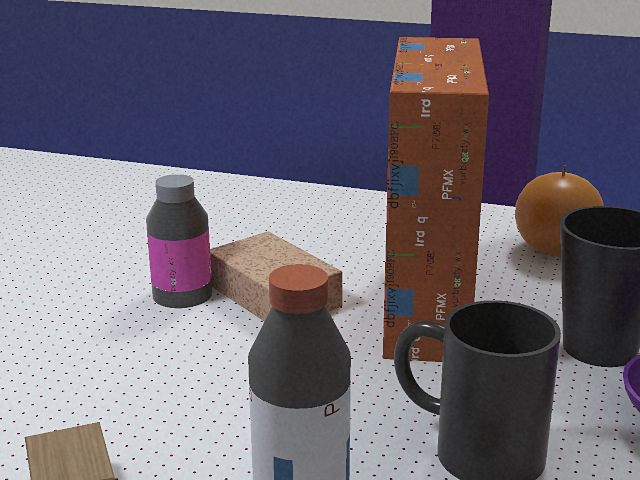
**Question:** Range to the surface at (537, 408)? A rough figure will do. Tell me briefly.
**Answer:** The surface at (537, 408) sits about 55 centimetres away.

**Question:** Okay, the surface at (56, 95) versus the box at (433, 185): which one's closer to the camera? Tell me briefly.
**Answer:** The box at (433, 185) is nearer.

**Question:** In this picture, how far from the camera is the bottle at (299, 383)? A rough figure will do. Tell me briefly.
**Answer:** About 48 centimetres from the camera.

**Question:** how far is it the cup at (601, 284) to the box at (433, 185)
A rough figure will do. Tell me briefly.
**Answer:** Just about 14 centimetres.

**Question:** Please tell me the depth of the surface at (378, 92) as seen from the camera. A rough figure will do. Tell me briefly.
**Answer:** It's about 371 centimetres away.

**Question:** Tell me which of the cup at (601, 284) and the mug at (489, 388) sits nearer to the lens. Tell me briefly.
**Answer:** Should be the mug.

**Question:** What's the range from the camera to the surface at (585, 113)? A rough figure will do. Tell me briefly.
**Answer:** 345 centimetres.

